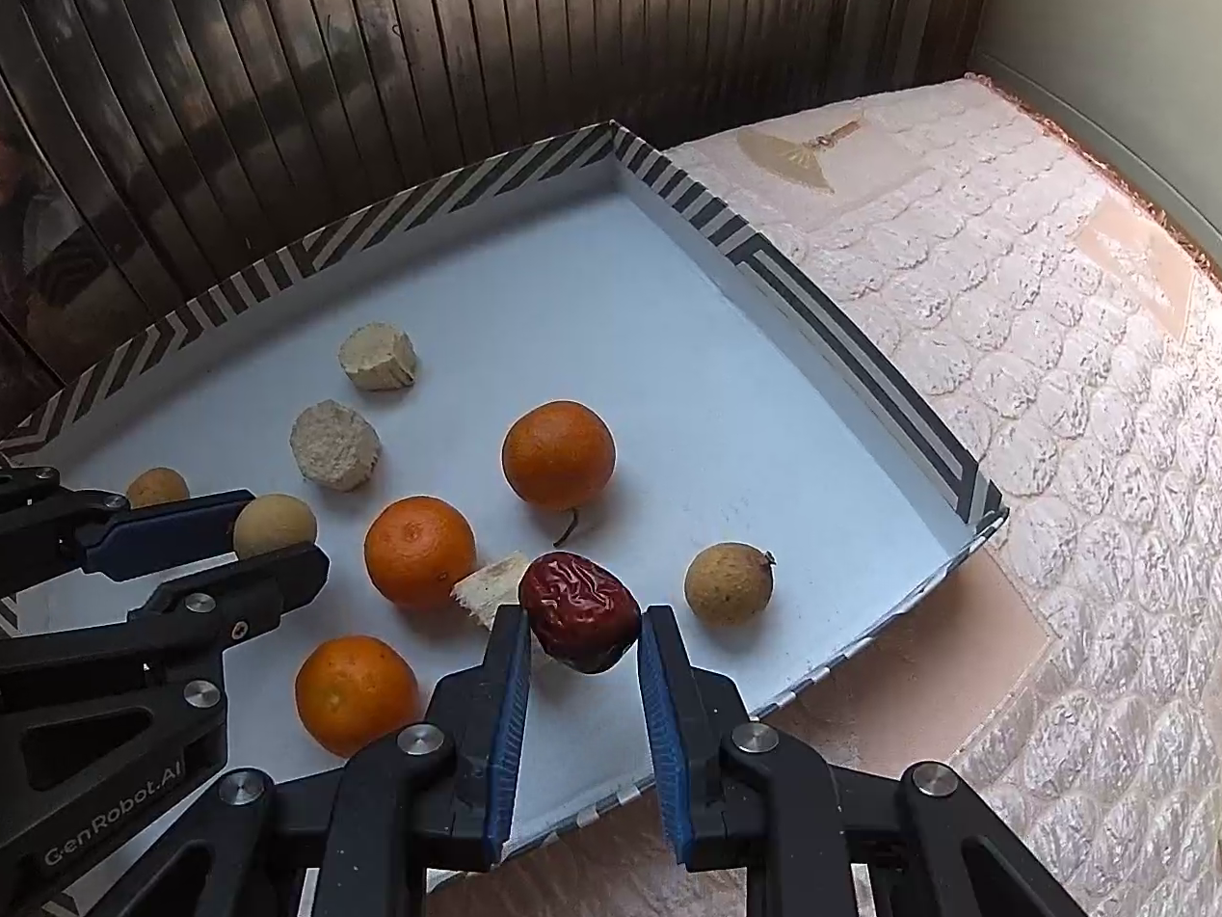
Input: Would you mind estimating how wide the wrinkled red date is?
Output: about 2.7cm
Input: which one closer to camera, the dark slatted panel or the wrinkled red date?
Output: the wrinkled red date
Input: please estimate depth for the pink patterned cloth
Output: about 19.0cm
